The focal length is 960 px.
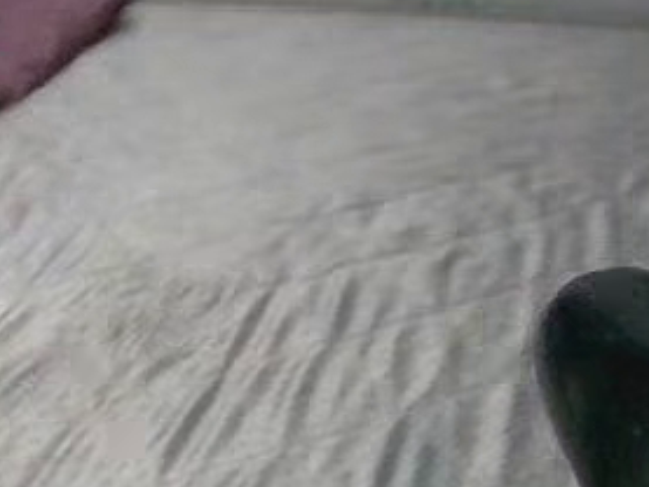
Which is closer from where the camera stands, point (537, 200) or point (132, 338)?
point (132, 338)

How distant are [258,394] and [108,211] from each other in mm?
324

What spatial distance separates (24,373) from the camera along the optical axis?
0.71 metres

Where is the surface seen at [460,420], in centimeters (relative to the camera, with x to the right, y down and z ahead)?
(9.2, 12.3, 68.2)

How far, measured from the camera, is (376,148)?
3.498 feet

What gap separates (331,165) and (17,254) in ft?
1.14

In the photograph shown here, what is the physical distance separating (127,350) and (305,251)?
20.6cm

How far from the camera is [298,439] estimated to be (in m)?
0.66

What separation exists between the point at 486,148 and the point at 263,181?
0.25 m

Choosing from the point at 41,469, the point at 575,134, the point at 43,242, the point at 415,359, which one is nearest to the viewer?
the point at 41,469

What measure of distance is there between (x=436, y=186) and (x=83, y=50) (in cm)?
62.0

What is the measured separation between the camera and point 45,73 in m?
1.25

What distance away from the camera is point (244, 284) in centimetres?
82.6

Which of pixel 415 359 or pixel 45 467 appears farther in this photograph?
pixel 415 359

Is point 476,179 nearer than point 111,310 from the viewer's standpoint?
No

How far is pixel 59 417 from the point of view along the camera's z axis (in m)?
0.67

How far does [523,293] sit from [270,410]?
25.6 centimetres

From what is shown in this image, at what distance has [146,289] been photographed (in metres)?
0.82

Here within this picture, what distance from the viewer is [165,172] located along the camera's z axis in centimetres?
101.5

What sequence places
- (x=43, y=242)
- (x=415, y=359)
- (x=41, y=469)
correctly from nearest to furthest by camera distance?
(x=41, y=469)
(x=415, y=359)
(x=43, y=242)

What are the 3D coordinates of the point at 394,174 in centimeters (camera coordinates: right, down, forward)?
(6.9, -7.1, 100.8)

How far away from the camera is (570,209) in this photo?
3.105 ft

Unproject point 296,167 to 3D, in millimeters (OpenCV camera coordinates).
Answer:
(-32, -81, 1025)
